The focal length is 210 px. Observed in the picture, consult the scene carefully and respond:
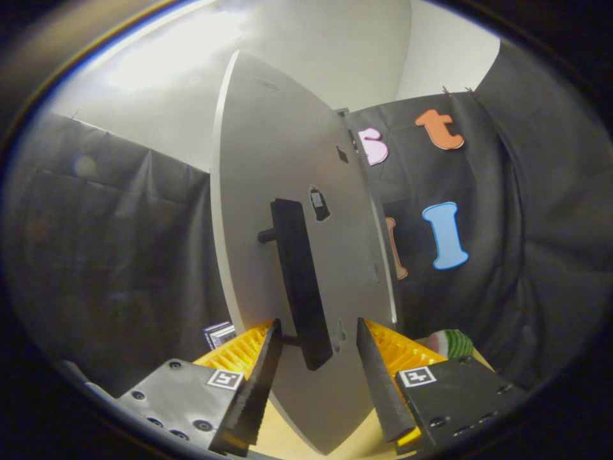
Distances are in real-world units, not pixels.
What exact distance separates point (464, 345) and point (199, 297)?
3.702 ft

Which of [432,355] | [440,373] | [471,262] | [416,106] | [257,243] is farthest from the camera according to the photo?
[416,106]

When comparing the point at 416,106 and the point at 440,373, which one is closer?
the point at 440,373

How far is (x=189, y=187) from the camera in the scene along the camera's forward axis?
41.62 inches

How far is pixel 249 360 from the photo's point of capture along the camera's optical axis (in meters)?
0.089

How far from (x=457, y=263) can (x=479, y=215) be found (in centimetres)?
24.2

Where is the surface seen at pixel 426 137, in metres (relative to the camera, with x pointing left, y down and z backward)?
(-0.519, -0.484, -0.732)

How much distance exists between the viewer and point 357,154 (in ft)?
1.455

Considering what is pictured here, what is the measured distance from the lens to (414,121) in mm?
759

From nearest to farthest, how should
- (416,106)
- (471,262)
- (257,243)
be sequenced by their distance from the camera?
(257,243) < (471,262) < (416,106)

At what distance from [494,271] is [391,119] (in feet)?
3.015

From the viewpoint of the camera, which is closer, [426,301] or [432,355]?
[432,355]

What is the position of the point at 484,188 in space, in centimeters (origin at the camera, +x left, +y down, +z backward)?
(-70.8, -20.6, -59.6)

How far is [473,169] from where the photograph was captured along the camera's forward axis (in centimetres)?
62.1

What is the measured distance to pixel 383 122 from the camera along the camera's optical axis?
2.768ft

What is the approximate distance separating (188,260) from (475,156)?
144.6 centimetres

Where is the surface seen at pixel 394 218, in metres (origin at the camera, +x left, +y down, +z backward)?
(-0.364, -0.059, -0.817)

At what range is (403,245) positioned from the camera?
792mm

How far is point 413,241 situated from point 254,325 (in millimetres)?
794

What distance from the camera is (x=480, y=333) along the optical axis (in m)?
0.561

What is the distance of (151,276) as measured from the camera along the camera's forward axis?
0.718m

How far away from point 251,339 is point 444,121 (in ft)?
3.557

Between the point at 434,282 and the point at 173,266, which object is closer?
the point at 434,282
